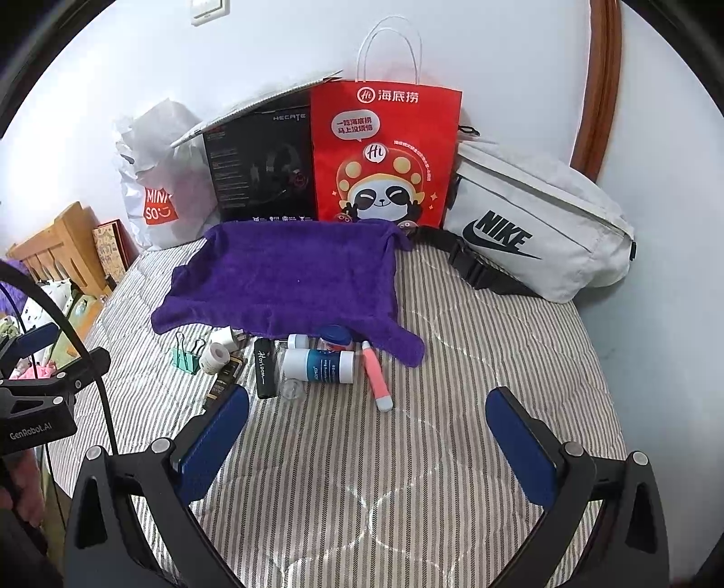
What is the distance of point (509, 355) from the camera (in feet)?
1.083

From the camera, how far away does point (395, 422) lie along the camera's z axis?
27.5 cm

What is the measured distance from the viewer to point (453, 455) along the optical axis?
9.73 inches

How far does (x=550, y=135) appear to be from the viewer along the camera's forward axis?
0.395 m

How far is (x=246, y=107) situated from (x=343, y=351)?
34.7 cm

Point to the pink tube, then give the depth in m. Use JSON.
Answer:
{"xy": [377, 374], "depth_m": 0.299}

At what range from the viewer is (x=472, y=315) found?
0.375 meters

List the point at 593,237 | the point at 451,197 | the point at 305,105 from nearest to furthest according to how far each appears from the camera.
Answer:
1. the point at 593,237
2. the point at 305,105
3. the point at 451,197

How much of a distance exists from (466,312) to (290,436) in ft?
0.922

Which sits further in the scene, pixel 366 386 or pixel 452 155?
pixel 452 155

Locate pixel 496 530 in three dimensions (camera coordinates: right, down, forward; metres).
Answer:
(0.127, 0.219, 0.186)

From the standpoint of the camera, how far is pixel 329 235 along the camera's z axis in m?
0.464

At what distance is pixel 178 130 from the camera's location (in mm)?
375

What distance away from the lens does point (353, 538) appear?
0.190 metres

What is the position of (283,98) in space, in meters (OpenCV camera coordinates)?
(-0.137, -0.339, 0.341)

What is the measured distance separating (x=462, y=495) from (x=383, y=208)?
1.439ft

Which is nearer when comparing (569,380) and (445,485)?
(445,485)

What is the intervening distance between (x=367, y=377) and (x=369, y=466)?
0.336 ft
